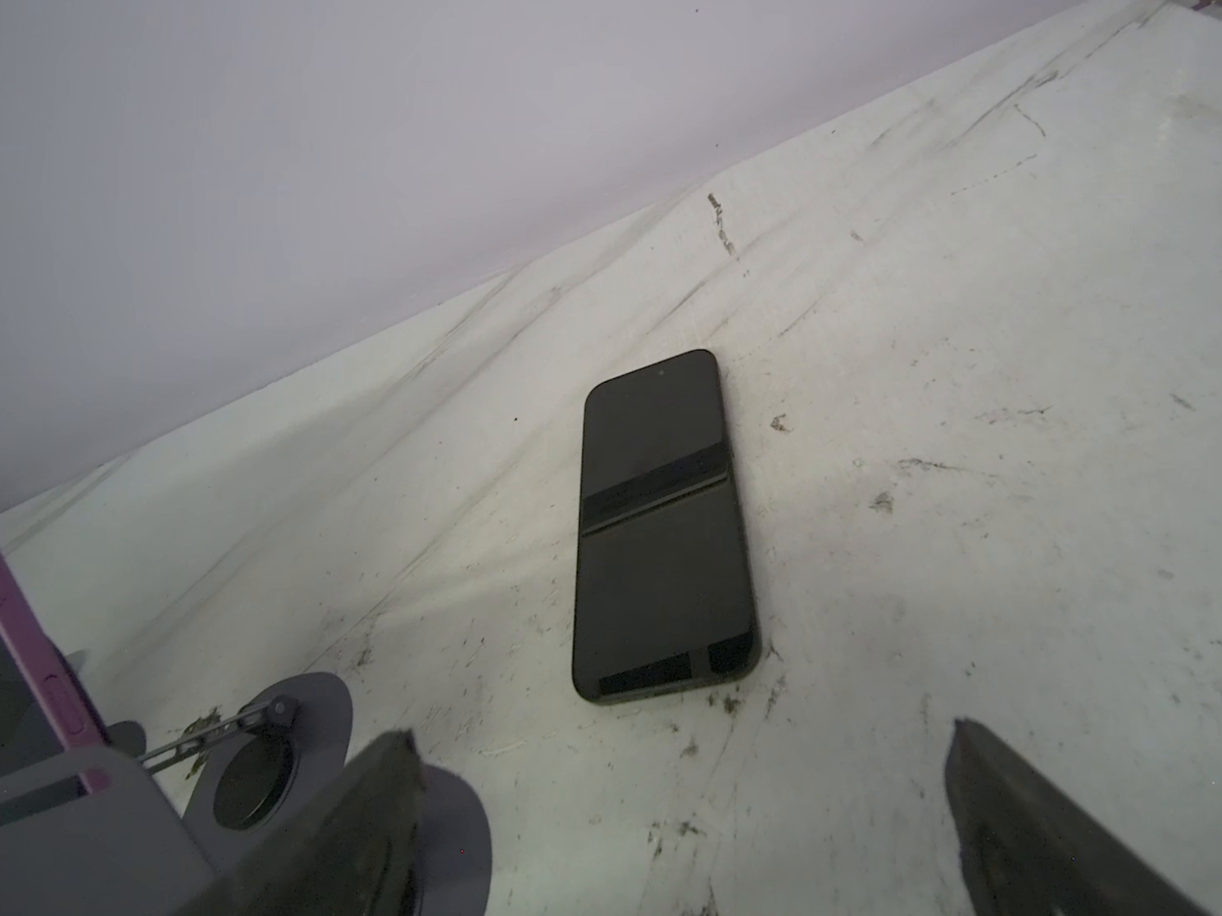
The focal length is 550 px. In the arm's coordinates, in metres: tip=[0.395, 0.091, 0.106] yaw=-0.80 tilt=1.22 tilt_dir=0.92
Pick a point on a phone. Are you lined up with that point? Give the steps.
Phone: at (664, 591)
Where the gripper would land if it went straight down: (793, 833)
Gap right in the image ≈ -0.036 m
Gap up in the image ≈ 0.073 m
Image right, in the arm's axes = (cos(yaw), sin(yaw)) = (cos(-0.80), sin(-0.80)) = (0.697, -0.717)
Image up, in the arm's axes = (-sin(yaw), cos(yaw)) = (0.717, 0.697)
Move = gap right × image right + gap up × image up = -0.036 × (0.697, -0.717) + 0.073 × (0.717, 0.697) = (0.027, 0.077) m
Goal = tip + move = (0.395, 0.091) + (0.027, 0.077) = (0.422, 0.168) m
Length of the move = √(0.027² + 0.077²) = 0.082 m
Lined up (within 0.02 m)? 0.082 ≥ 0.02, so no
